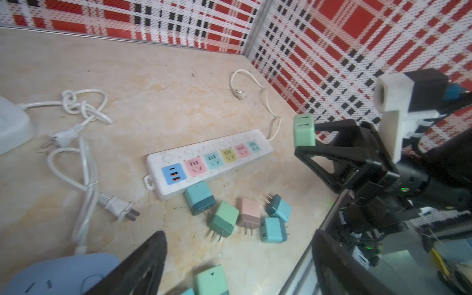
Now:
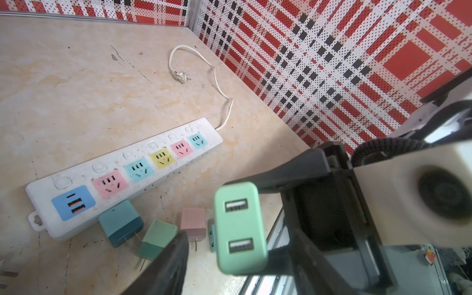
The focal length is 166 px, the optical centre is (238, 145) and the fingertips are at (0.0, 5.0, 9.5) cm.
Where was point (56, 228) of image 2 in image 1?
[164, 189]
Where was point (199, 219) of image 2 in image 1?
[255, 210]
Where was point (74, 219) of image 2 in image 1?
[174, 185]
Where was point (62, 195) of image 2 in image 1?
[167, 166]
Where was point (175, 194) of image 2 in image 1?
[234, 186]
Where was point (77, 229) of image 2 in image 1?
[175, 193]
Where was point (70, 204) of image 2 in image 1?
[172, 174]
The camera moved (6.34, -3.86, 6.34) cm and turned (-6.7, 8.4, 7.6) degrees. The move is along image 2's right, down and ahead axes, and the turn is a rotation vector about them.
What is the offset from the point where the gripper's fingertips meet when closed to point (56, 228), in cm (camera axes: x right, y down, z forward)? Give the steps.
In image 1: (164, 189)
Lens distortion: small
Without the rotation = (164, 189) rotated by (6.7, -8.4, -7.6) degrees = (141, 183)
Disparity in x = 141 - 56 = 85 px
Pixels from centre = 141 - 238 = -97 px
Depth = (focal length * move right - pixels from centre * move ahead) / disparity = (166 * 6.34 - (-97) * 6.34) / 85 = (1052.44 - (-614.98)) / 85 = 1667.42 / 85 = 19.6 cm
Right of the camera ≈ -21.5 cm
Down from the camera ≈ 9.2 cm
Offset = (right, down, depth) - fingertips = (-21.5, 9.2, 19.6) - (0.0, 5.0, 9.5) = (-21.5, 4.2, 10.1) cm
Between the fingers? no
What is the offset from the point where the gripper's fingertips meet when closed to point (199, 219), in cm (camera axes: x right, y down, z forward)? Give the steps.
In image 1: (255, 210)
Lens distortion: small
Without the rotation = (255, 210) rotated by (6.7, -8.4, -7.6) degrees = (237, 187)
Disparity in x = 237 - 199 = 38 px
Pixels from centre = 237 - 238 = -1 px
Depth = (focal length * move right - pixels from centre * move ahead) / disparity = (166 * 6.34 - (-1) * 6.34) / 38 = (1052.44 - (-6.34)) / 38 = 1058.78 / 38 = 27.9 cm
Right of the camera ≈ -6.5 cm
Down from the camera ≈ 11.7 cm
Offset = (right, down, depth) - fingertips = (-6.5, 11.7, 27.9) - (0.0, 5.0, 9.5) = (-6.5, 6.7, 18.4) cm
Between the fingers? no
